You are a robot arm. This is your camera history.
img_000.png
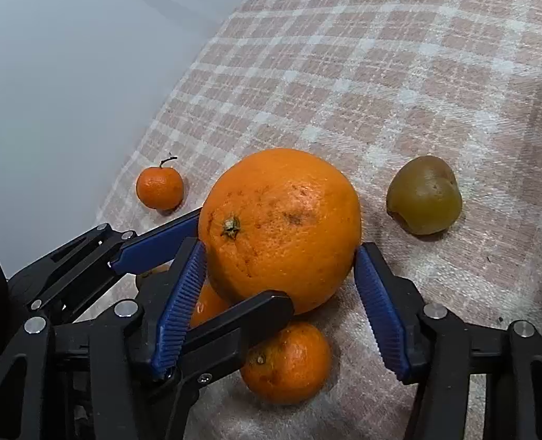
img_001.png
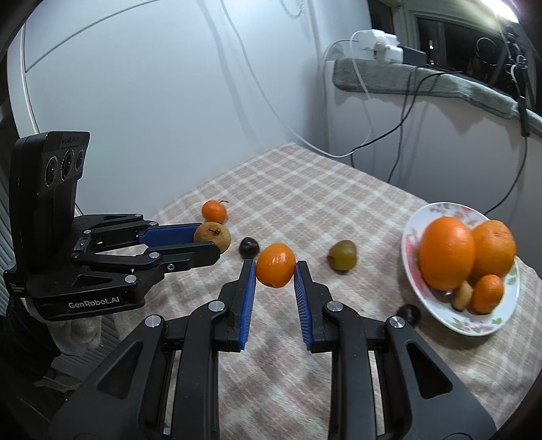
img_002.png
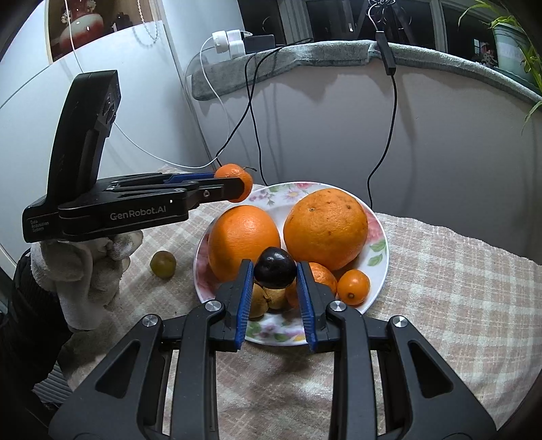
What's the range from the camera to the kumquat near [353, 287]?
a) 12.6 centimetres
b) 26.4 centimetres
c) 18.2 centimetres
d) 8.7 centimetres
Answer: a
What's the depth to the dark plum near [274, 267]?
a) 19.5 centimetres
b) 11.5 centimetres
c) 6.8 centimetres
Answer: b
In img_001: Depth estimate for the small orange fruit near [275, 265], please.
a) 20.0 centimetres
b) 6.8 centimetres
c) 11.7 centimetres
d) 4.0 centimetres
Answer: c
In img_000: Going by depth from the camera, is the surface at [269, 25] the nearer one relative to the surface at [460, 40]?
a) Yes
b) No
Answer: b
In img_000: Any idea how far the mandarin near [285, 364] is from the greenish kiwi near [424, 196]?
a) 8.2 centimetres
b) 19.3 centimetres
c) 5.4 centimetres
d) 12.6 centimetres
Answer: a
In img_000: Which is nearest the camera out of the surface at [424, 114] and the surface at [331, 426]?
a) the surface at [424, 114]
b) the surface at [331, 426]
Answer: b
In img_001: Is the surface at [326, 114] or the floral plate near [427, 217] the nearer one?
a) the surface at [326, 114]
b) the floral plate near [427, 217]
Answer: b
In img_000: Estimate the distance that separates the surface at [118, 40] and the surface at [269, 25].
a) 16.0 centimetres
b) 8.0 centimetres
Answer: a
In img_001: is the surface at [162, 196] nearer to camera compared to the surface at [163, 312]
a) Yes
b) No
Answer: b
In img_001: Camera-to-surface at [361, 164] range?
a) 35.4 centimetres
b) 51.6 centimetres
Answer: b
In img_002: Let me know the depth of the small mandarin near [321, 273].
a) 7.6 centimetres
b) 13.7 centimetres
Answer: b
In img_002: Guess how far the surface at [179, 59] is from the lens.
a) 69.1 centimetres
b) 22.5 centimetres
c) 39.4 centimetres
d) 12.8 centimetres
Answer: c
